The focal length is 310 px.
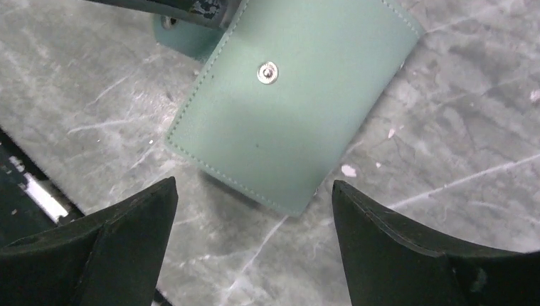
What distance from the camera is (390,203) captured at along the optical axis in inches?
6.49

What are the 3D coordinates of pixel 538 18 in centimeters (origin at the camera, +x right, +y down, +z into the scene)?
(12.5, -6.3, 14.3)

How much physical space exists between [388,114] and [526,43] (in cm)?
7.0

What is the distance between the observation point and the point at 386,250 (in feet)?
0.28

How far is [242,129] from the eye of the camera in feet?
0.45

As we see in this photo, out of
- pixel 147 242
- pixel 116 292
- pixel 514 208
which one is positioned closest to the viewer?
pixel 116 292

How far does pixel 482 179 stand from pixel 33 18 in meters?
0.26

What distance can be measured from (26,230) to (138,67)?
0.419 feet

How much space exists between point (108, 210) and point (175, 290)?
0.11m

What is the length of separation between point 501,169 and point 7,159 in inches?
10.97

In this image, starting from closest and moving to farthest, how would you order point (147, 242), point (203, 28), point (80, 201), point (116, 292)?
1. point (116, 292)
2. point (147, 242)
3. point (203, 28)
4. point (80, 201)

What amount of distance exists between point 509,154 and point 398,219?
4.00 inches

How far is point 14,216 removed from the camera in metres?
0.19

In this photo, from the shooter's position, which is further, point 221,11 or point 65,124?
point 65,124

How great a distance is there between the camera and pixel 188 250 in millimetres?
182

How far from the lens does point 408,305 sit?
7.2 centimetres

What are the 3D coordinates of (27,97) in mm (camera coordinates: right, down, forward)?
(-142, -33, 176)

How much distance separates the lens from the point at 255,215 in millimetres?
174

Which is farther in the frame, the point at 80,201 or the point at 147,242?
the point at 80,201

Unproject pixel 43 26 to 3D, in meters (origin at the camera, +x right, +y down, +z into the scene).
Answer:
(-0.127, -0.071, 0.168)

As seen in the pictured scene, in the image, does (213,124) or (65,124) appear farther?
(65,124)

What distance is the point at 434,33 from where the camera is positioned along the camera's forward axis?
0.15 m

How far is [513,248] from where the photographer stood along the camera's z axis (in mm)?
162
